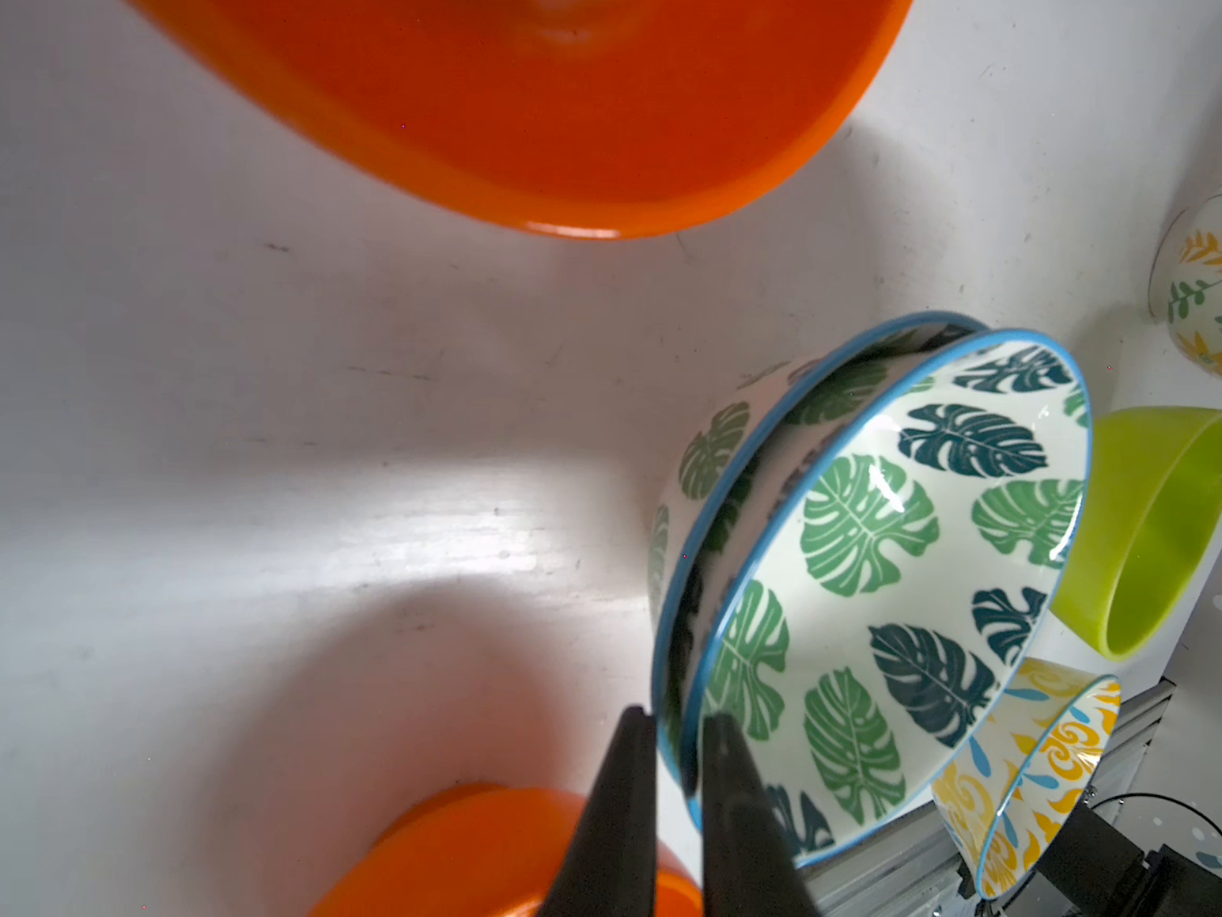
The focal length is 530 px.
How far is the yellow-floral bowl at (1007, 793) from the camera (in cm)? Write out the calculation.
Actual size ≈ 10.0 cm
Edges: (961, 855), (1093, 674)
Size in pixels = sqrt((1093 - 961)^2 + (855 - 674)^2) = 224 px
Depth = focal length * actual size / size in pixels = 530 * 10.0 / 224 = 23.7 cm
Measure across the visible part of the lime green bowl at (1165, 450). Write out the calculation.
Actual size ≈ 11.2 cm
Edges: (1115, 659), (1174, 407)
Size in pixels = sqrt((1174 - 1115)^2 + (659 - 407)^2) = 259 px
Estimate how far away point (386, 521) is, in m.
0.118
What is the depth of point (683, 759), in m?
0.090
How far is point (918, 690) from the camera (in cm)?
15.5
